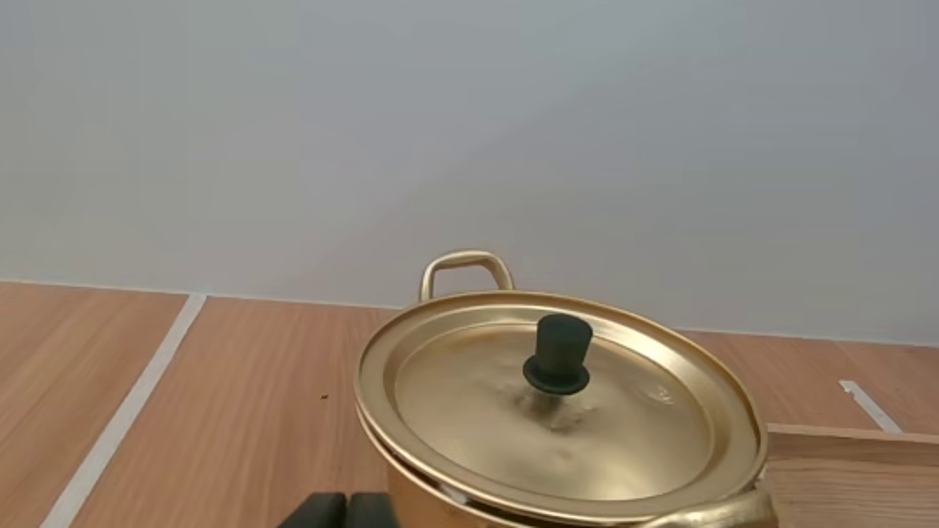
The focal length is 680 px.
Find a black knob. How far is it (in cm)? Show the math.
Pixel: (558, 352)
Edges: (554, 396), (560, 314)
Apparent size = √((560 - 554)² + (396 - 314)²) = 82 px
Actual size ≈ 3.4 cm
Depth = focal length × actual size / apparent size = 680 × 3.4 / 82 = 28.2 cm
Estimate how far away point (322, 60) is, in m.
0.407
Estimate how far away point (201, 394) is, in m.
0.388
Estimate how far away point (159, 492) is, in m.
0.318
